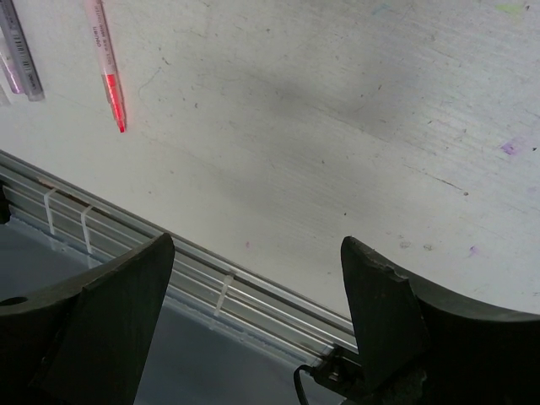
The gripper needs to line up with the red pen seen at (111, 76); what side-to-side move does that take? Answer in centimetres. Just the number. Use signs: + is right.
-10.7

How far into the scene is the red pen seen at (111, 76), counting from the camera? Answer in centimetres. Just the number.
23.2

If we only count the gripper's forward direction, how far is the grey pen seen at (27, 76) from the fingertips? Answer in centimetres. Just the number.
15.6

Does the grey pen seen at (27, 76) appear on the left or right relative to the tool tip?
left

